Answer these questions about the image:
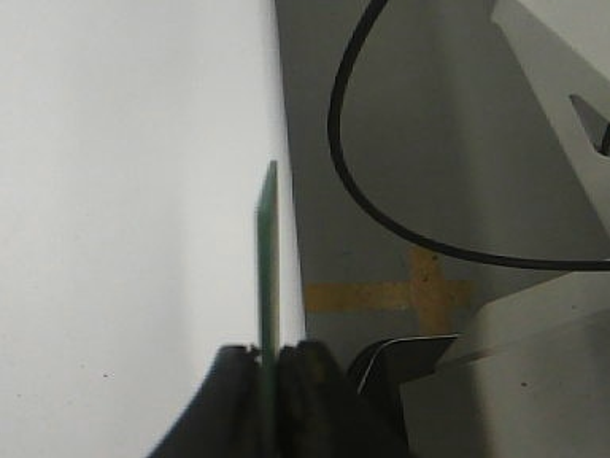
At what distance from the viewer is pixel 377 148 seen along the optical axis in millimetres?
1219

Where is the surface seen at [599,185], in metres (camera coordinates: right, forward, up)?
(0.159, 0.433, 0.024)

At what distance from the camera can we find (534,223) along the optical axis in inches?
46.40

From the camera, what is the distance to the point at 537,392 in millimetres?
629

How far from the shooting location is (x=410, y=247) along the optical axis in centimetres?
114.2

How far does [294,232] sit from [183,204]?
0.148 feet

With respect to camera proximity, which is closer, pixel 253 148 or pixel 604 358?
pixel 253 148

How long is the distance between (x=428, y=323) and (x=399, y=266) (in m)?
0.092

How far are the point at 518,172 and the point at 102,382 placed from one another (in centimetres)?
103.3

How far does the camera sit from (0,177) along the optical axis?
0.991 feet

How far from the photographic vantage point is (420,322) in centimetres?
109.3

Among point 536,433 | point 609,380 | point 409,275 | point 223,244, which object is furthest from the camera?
point 409,275

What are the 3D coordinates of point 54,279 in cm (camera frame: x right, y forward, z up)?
(-9.3, 28.5, -1.9)

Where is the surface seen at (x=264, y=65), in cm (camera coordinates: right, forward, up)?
(-1.8, 33.5, 7.0)

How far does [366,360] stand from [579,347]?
0.409 metres

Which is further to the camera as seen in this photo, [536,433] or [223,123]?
[536,433]

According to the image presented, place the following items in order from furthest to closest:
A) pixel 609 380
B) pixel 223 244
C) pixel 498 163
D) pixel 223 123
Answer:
pixel 498 163
pixel 609 380
pixel 223 123
pixel 223 244

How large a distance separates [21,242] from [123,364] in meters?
0.063

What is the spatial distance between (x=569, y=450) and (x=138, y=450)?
0.417 meters

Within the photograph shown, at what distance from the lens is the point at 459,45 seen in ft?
4.311

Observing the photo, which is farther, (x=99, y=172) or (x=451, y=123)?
(x=451, y=123)

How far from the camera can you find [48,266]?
28.7 cm

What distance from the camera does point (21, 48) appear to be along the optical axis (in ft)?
1.082
